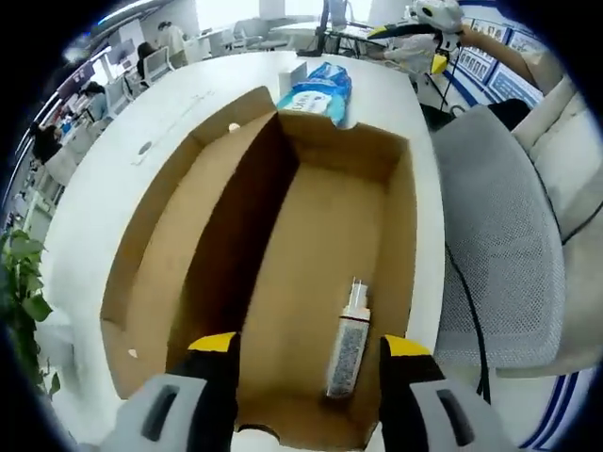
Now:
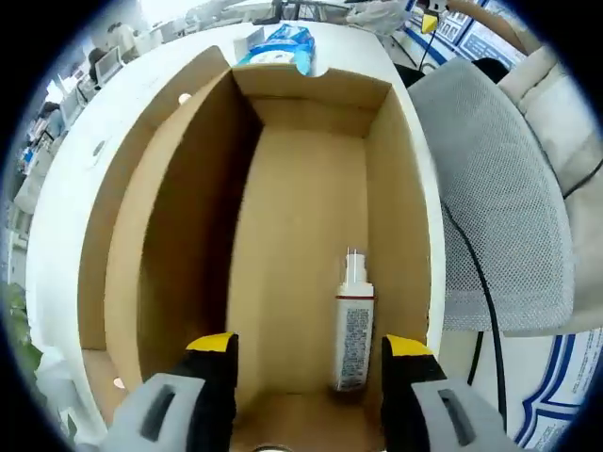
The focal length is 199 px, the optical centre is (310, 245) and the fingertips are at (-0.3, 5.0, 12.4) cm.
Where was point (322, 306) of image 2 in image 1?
[327, 323]
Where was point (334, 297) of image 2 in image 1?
[337, 316]
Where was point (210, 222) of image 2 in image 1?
[247, 238]
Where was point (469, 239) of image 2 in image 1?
[467, 281]
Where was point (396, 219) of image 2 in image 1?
[395, 258]
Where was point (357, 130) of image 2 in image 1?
[378, 176]
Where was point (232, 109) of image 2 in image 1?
[274, 144]
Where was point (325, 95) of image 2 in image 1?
[352, 144]
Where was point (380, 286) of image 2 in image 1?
[375, 313]
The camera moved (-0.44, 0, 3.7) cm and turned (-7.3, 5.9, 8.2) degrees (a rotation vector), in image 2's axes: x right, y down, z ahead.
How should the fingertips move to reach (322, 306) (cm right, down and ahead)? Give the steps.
In image 1: (327, 323)
Lens distortion: too large to triangulate
Depth ≈ 16.7 cm
Right of the camera ≈ 1.0 cm
Down from the camera ≈ 5.3 cm
Offset = (right, down, depth) - fingertips = (1.0, 5.3, 16.7) - (-0.3, 5.0, 12.4) = (1.3, 0.3, 4.3) cm
Would the fingertips close on that exact spot? no
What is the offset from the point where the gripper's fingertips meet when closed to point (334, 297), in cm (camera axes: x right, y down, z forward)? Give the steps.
In image 1: (337, 316)
Lens distortion: too large to triangulate
Depth ≈ 17.0 cm
Right of the camera = (x - centre x) · depth / focal length = (334 - 310) · 17.0 / 199 = 2.1 cm
Down from the camera = (y - centre y) · depth / focal length = (297 - 245) · 17.0 / 199 = 4.4 cm
Offset = (right, down, depth) - fingertips = (2.1, 4.4, 17.0) - (-0.3, 5.0, 12.4) = (2.4, -0.6, 4.6) cm
Would the fingertips close on that exact spot? no
